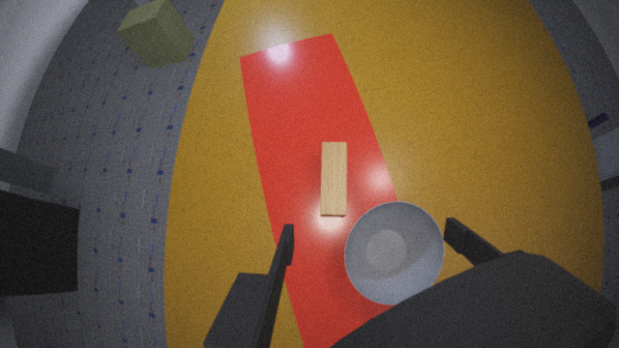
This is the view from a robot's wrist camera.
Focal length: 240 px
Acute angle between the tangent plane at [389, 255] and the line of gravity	90 deg
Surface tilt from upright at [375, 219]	34 deg
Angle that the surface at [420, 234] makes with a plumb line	35 deg
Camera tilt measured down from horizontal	76 deg
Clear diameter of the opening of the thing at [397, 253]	142 millimetres
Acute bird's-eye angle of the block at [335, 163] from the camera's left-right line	88 deg
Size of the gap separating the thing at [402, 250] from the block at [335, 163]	19 millimetres
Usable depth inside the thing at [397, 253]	63 millimetres
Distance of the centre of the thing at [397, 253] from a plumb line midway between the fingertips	73 millimetres
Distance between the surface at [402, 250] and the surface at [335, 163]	179 millimetres
